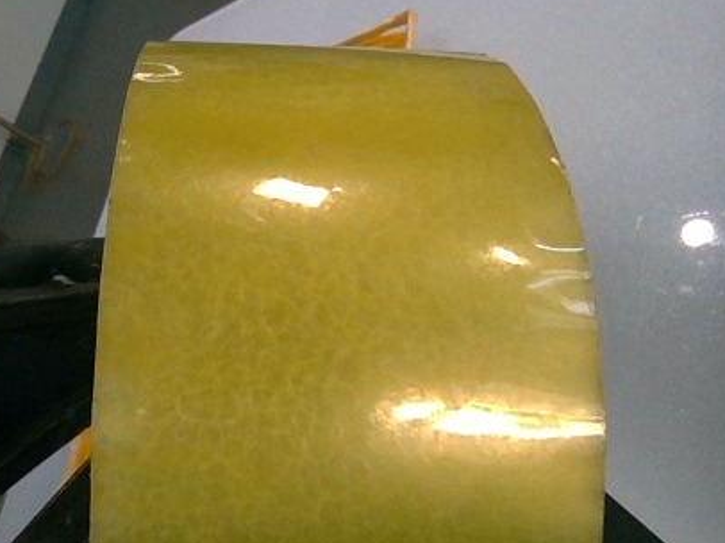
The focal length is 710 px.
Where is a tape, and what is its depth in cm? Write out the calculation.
Position in the image: (350, 443)
Endpoints: (97, 368), (599, 368)
Size in the image = 599 − 97 = 502 px
Actual size ≈ 4.6 cm
Distance = focal length × actual size / size in the image = 710 × 4.6 / 502 = 6.5 cm
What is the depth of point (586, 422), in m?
0.065
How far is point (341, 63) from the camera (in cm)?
8.3
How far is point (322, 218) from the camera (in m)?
0.069
